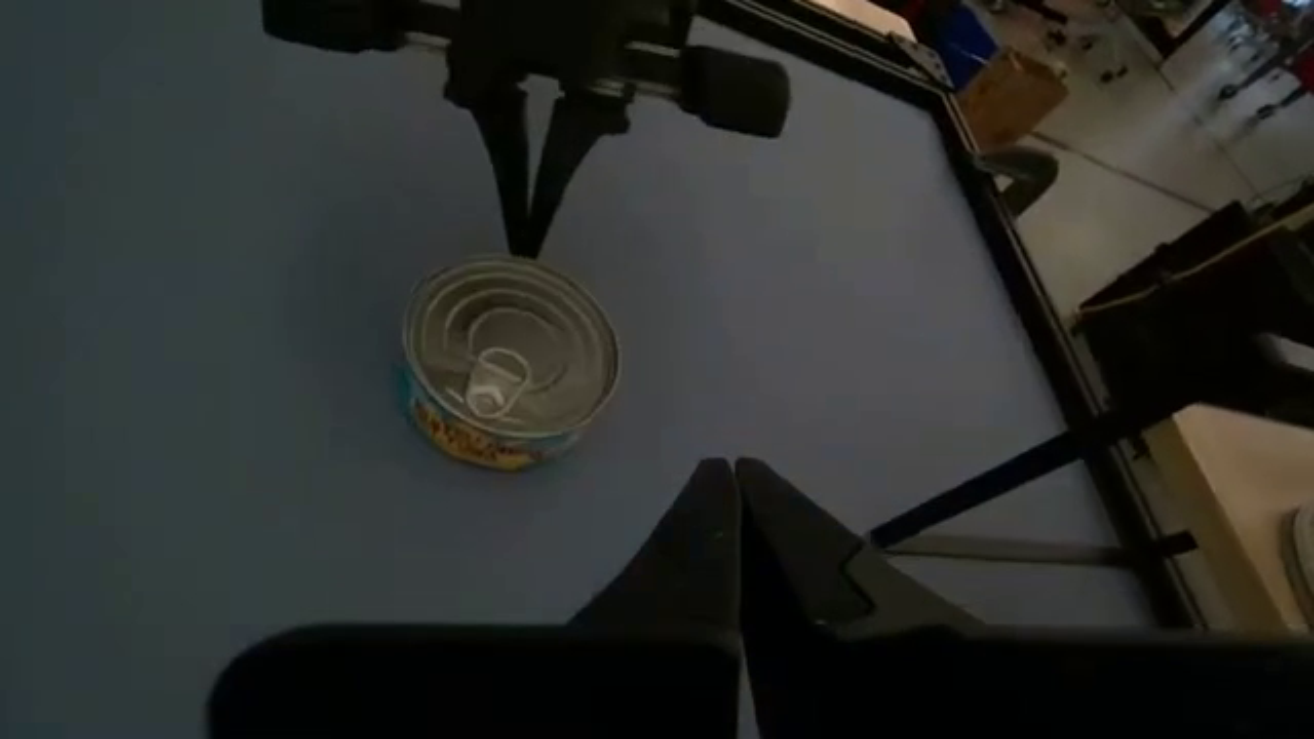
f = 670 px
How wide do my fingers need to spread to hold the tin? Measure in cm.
8.3 cm
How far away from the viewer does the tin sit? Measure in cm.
27.2 cm
